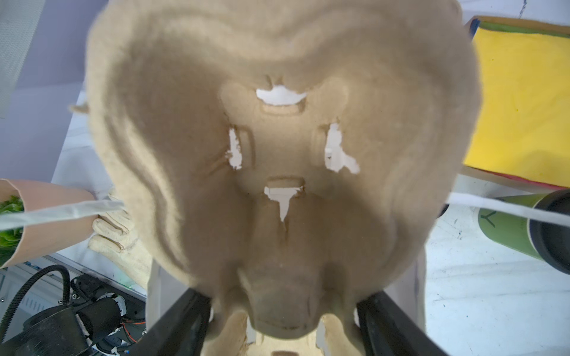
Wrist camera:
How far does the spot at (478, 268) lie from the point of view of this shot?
Close to 32 centimeters.
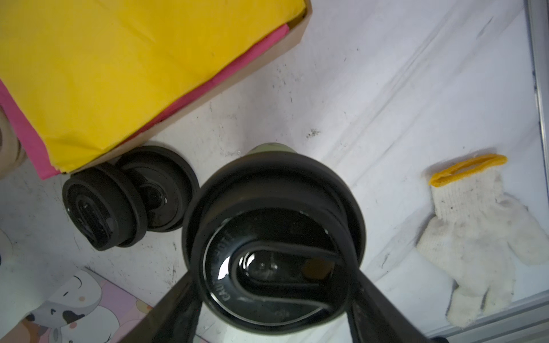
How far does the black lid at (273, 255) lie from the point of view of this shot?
Close to 8 centimeters.
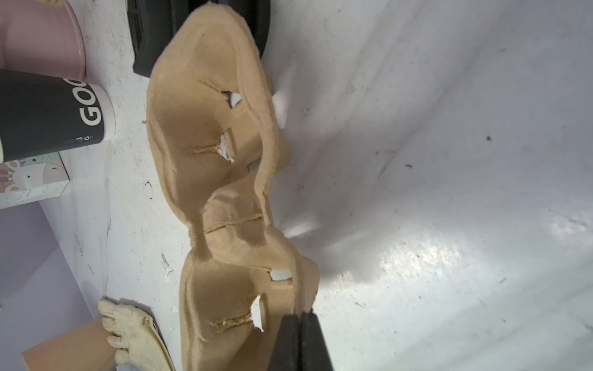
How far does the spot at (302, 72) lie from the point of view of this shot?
Close to 14 centimeters.
